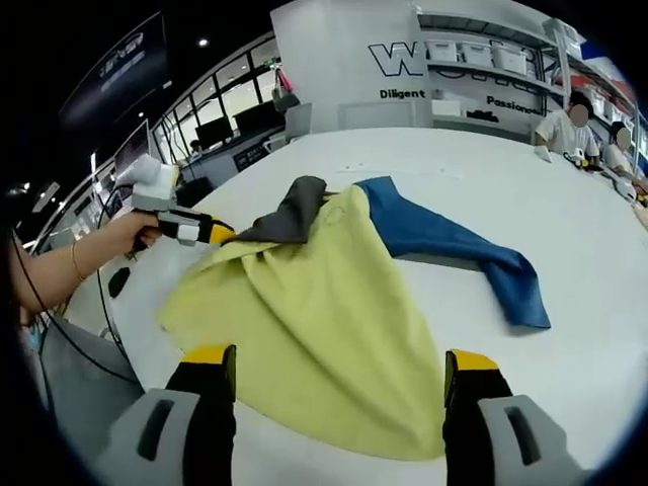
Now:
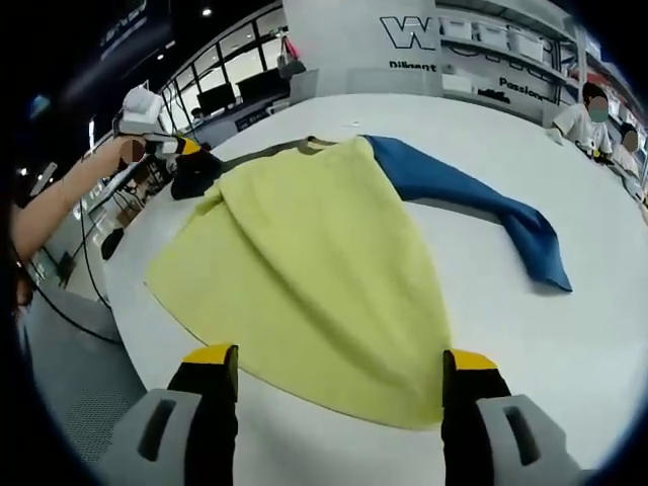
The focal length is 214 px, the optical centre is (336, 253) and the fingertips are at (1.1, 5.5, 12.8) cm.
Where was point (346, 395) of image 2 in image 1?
[347, 431]
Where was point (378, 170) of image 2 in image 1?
[370, 229]
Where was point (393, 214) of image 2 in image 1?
[385, 273]
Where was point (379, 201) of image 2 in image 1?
[373, 260]
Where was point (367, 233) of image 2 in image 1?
[362, 293]
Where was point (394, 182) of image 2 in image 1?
[385, 240]
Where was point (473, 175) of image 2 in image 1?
[458, 221]
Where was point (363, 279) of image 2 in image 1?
[360, 336]
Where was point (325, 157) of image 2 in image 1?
[326, 213]
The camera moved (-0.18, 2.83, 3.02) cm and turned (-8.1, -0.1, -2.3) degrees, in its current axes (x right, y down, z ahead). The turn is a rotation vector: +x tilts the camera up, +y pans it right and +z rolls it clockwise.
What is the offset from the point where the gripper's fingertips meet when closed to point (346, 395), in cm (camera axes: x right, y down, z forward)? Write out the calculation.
Match in image 1: (347, 431)
Lens distortion: too large to triangulate
Estimated depth: about 10.6 cm
Right of the camera: about 0.6 cm
Down from the camera: about 8.3 cm
Offset = (right, down, depth) - fingertips = (0.6, 8.3, 10.6) - (1.1, 5.5, 12.8) = (-0.5, 2.8, -2.2) cm
Between the fingers? no
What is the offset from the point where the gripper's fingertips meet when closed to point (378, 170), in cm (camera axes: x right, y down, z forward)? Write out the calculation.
Match in image 1: (370, 229)
Lens distortion: too large to triangulate
Estimated depth: about 21.7 cm
Right of the camera: about 4.6 cm
Down from the camera: about -9.0 cm
Offset = (right, down, depth) - fingertips = (4.6, -9.0, 21.7) - (1.1, 5.5, 12.8) = (3.5, -14.5, 8.9) cm
Between the fingers? no
